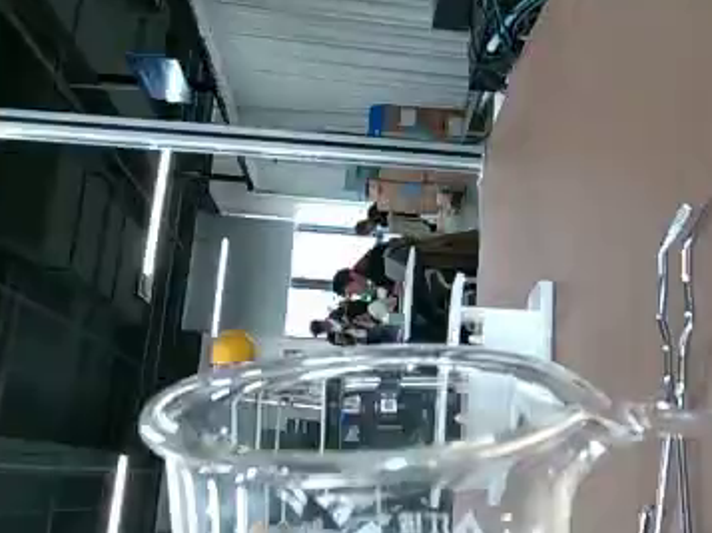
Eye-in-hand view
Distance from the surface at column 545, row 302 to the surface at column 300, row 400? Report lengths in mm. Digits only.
647
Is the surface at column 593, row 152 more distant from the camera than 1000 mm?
nope
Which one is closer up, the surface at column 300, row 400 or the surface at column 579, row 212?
surface at column 300, row 400
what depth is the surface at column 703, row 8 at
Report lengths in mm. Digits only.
439
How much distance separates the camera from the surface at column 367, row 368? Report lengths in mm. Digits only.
146
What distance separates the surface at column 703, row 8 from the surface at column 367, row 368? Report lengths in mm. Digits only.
396
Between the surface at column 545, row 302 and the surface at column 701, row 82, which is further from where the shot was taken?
surface at column 545, row 302
